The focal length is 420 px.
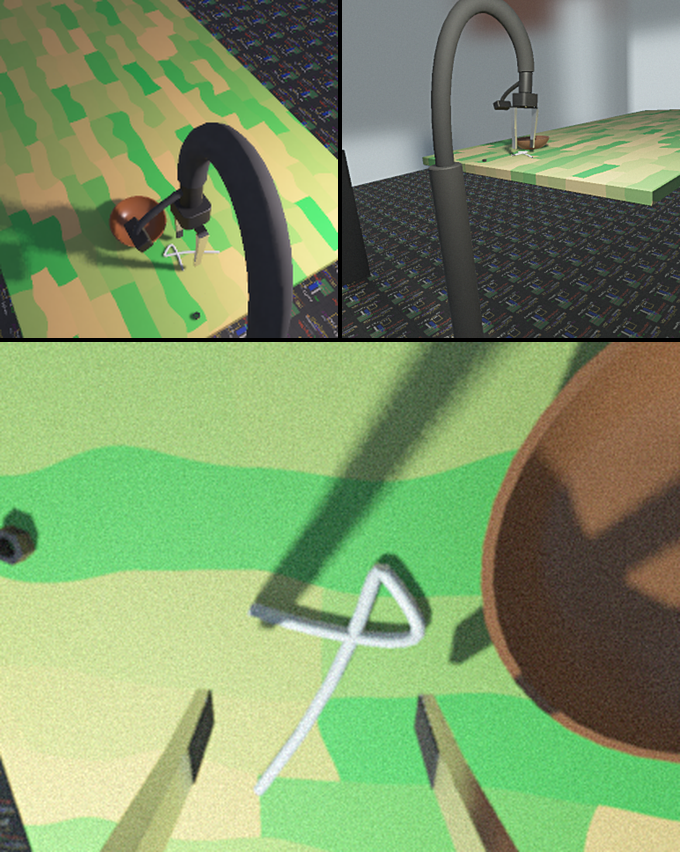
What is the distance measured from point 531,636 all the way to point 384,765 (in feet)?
0.286

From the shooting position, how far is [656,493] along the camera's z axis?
131mm

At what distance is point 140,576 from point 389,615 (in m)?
0.096

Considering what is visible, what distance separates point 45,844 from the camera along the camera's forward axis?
0.745 feet

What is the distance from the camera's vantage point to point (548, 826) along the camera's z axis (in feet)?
0.626

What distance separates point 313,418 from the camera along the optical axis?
133 millimetres

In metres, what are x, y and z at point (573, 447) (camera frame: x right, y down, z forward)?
(0.066, -0.043, 0.122)

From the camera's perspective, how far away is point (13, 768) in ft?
0.678

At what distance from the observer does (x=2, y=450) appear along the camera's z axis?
14.4 cm

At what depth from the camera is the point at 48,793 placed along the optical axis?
21.1 centimetres

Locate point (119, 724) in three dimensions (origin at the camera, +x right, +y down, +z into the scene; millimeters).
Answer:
(-100, 58, 190)

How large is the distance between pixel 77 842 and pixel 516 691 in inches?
9.21

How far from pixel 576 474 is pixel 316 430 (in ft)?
0.264

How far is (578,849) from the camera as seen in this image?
0.637ft

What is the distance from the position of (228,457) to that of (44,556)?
8.6 cm

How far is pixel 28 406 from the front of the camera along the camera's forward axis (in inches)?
5.41

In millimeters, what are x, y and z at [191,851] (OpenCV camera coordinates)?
(-76, 129, 218)
